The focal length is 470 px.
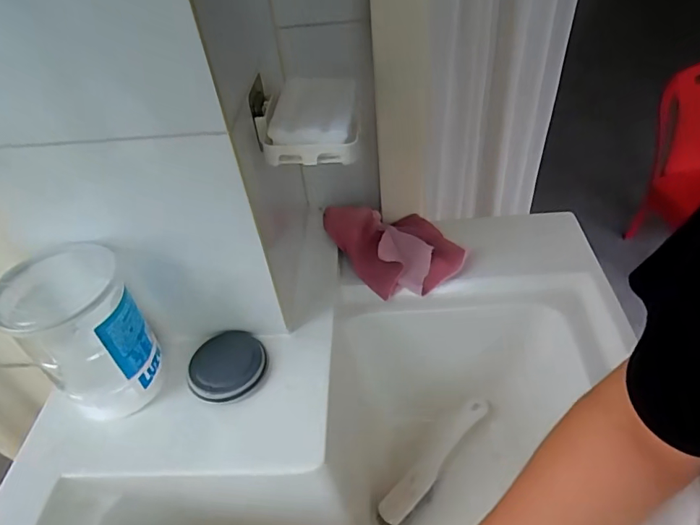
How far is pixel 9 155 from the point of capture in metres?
0.37

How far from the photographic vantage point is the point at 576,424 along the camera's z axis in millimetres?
389

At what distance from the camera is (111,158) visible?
0.40m

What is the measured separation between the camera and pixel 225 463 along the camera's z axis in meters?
0.43

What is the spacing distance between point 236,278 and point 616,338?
44.7cm

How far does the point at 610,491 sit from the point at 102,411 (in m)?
0.45

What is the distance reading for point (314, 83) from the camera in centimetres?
46.8

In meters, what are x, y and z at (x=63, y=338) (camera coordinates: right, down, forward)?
(-0.233, 0.062, 0.386)

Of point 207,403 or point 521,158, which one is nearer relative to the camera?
point 207,403

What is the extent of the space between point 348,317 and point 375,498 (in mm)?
236

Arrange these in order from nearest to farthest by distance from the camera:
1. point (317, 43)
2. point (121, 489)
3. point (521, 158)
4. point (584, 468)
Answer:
point (584, 468), point (121, 489), point (317, 43), point (521, 158)

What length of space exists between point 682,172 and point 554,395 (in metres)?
1.64

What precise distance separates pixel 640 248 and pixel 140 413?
2008 mm

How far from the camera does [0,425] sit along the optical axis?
3.442 ft

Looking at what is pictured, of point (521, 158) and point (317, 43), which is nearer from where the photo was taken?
point (317, 43)

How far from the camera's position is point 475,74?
3.372 ft

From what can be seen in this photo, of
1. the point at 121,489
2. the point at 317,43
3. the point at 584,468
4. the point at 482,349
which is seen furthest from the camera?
the point at 482,349

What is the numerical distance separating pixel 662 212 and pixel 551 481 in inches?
74.74

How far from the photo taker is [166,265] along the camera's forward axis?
0.47 metres

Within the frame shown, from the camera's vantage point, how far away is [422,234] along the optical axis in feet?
2.10

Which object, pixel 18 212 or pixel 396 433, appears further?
pixel 396 433

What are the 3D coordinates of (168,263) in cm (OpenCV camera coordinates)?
(-17.9, 0.1, 46.9)

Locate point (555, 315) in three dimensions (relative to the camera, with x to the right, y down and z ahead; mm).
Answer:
(249, 64, 576)
